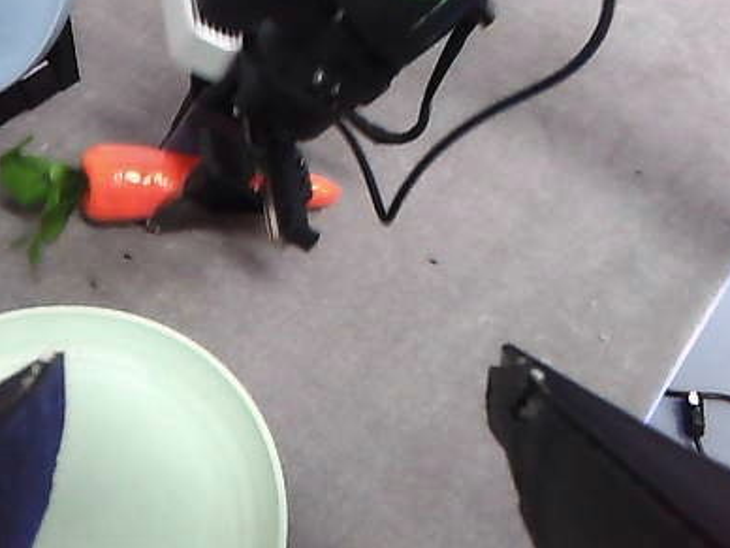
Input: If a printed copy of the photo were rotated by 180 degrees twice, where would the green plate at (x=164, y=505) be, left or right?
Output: left
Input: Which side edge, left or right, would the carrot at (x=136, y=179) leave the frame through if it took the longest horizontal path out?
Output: right
